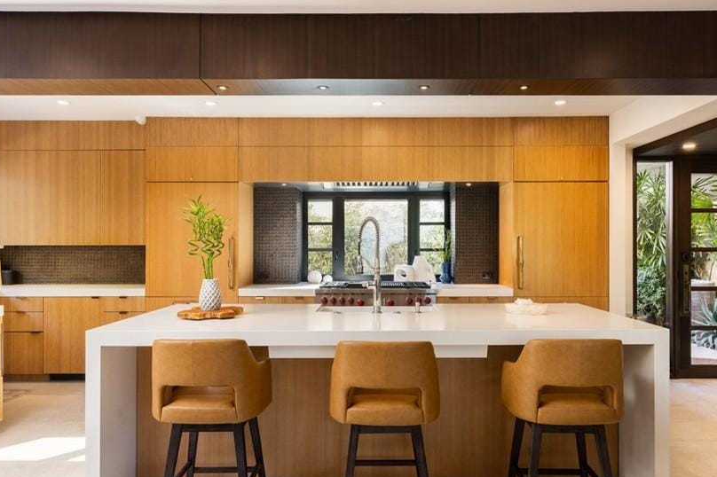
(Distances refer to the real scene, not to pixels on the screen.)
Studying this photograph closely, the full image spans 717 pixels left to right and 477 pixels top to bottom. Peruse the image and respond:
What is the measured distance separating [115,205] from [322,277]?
217 cm

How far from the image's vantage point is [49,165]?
203 inches

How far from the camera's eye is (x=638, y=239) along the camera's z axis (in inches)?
208

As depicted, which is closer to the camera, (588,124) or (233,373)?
(233,373)

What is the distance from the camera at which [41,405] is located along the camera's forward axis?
4300mm

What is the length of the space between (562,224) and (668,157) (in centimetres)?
142

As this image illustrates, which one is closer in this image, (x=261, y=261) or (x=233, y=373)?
(x=233, y=373)

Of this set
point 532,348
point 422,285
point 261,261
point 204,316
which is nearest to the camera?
point 532,348

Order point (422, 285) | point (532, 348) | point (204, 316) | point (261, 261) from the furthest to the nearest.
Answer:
point (261, 261), point (422, 285), point (204, 316), point (532, 348)

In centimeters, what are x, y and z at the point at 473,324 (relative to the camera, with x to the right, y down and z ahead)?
(58, 43, 255)

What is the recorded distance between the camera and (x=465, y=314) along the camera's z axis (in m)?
2.93

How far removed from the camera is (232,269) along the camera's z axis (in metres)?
4.90

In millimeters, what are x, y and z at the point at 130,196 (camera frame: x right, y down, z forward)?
(-2228, -406, 5157)

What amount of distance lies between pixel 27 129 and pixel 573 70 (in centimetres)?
499

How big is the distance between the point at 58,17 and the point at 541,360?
9.79 feet

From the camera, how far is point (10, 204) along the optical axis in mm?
5203

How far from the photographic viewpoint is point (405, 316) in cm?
284

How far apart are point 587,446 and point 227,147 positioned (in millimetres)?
3852

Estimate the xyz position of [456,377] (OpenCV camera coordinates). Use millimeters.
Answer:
(526, 744, 2719)

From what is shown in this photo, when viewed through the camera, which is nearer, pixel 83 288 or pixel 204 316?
pixel 204 316

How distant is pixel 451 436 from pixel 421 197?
11.0 ft

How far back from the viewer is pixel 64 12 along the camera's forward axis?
9.29ft

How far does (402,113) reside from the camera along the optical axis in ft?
15.5
